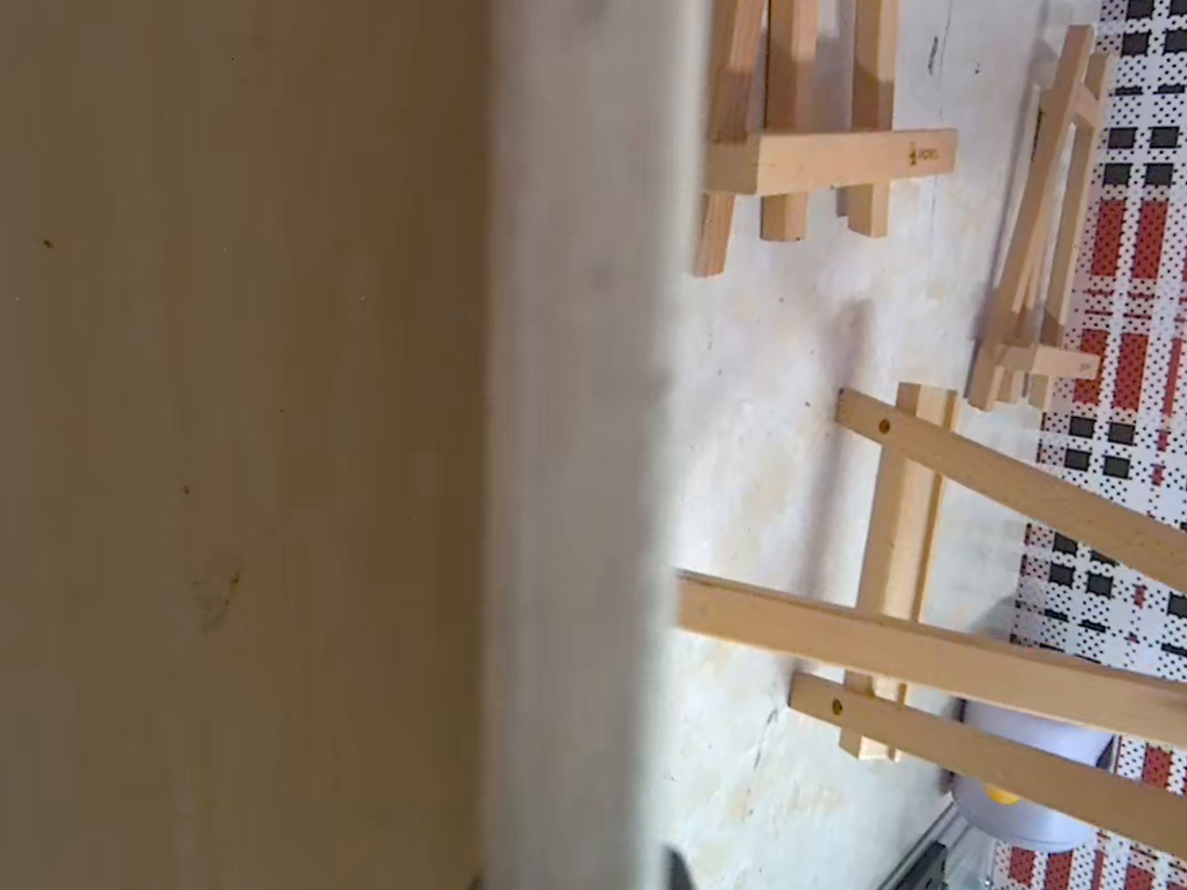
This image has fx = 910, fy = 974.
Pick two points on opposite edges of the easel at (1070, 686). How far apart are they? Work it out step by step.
Actual size ≈ 12.3 cm
Edges: (1016, 793), (1156, 520)
Size in the image = √((1156 − 1016)² + (793 − 520)²) = 307 px
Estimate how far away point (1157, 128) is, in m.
0.831
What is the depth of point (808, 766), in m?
0.557
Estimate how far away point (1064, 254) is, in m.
0.759
